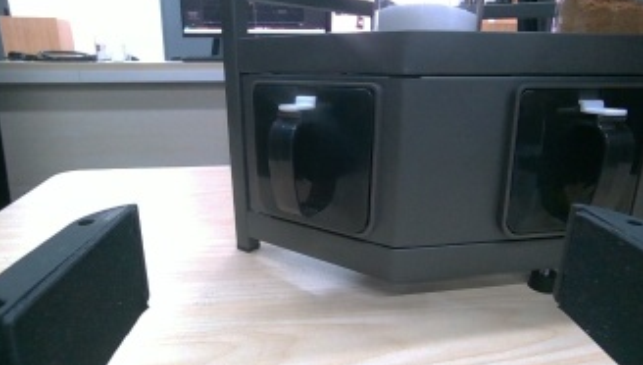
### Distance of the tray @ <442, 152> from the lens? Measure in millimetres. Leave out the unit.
166

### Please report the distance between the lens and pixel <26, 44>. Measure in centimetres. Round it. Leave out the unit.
305

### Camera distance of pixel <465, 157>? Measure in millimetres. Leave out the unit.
170

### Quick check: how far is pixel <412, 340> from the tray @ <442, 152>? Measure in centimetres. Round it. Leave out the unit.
7

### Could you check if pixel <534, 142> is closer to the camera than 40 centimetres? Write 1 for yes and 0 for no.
1

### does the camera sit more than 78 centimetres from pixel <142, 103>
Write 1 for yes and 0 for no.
1

